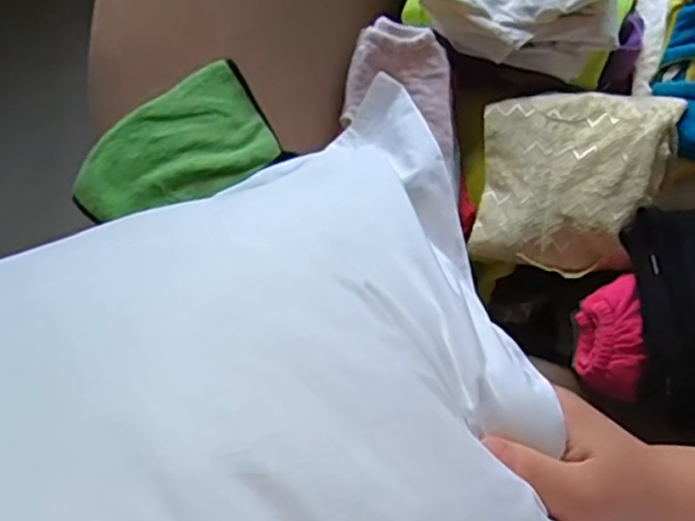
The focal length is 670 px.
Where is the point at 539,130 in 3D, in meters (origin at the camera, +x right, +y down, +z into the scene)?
(0.229, -0.153, 0.788)

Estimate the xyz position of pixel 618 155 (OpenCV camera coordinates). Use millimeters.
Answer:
(307, -117, 743)

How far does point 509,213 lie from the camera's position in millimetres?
785

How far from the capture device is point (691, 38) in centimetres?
76.2

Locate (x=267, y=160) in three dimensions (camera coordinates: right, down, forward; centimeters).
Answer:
(-7.6, -9.7, 68.0)

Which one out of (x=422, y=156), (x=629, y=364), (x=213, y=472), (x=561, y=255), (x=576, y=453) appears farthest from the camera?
(x=561, y=255)

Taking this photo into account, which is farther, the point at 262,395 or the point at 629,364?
the point at 629,364

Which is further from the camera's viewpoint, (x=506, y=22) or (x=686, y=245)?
(x=506, y=22)

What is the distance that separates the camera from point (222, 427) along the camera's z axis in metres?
0.239

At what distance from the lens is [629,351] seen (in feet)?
2.276

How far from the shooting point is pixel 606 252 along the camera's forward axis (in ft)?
2.471

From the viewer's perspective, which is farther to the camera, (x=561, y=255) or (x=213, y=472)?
(x=561, y=255)

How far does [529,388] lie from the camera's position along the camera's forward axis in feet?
0.991

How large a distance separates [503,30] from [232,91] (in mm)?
329

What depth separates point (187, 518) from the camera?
0.705 ft

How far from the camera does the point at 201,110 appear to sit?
64.7 centimetres

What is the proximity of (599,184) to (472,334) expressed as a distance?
1.642 feet

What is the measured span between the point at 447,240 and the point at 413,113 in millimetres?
108

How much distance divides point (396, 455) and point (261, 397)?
55 mm

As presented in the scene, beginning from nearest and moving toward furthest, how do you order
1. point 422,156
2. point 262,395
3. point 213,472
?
point 213,472, point 262,395, point 422,156

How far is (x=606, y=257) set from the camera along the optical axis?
0.756m

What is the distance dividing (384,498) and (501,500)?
5.0cm

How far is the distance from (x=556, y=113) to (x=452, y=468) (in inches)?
24.57
